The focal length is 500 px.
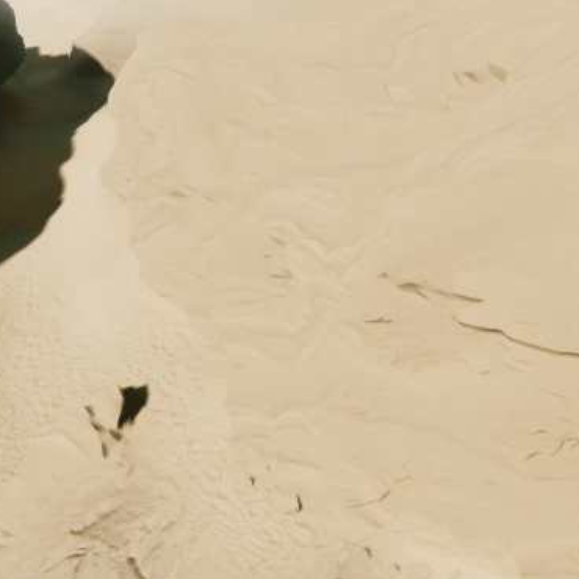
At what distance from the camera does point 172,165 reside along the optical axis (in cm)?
2019

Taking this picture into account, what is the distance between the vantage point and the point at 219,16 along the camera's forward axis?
758 inches

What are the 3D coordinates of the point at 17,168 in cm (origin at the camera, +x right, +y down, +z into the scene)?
(-1721, -787, 3224)

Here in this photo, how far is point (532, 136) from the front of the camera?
11037mm

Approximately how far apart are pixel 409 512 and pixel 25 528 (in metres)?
11.1

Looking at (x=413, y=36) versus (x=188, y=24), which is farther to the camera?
(x=188, y=24)

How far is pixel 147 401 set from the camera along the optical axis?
1882 cm

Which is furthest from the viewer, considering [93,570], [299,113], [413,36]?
[299,113]

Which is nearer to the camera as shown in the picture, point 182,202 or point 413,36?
point 413,36

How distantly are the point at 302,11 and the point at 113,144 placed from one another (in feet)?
55.5

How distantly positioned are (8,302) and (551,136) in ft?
77.7

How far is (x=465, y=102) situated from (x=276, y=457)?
12.5 m

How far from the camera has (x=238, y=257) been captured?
63.1 ft

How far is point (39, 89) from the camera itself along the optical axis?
4228 cm

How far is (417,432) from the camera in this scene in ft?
46.0

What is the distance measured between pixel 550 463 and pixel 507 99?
30.7ft

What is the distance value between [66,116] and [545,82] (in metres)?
37.6

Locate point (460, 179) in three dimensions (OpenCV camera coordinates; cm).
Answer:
(426, -277, 1200)

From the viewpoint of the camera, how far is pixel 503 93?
40.8 feet

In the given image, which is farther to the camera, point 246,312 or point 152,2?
point 152,2

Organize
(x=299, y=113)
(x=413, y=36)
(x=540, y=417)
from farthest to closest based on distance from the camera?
(x=299, y=113) > (x=413, y=36) > (x=540, y=417)

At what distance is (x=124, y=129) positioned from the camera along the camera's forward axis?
77.6ft

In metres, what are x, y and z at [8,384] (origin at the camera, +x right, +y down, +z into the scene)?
(-10.85, 3.56, 20.45)
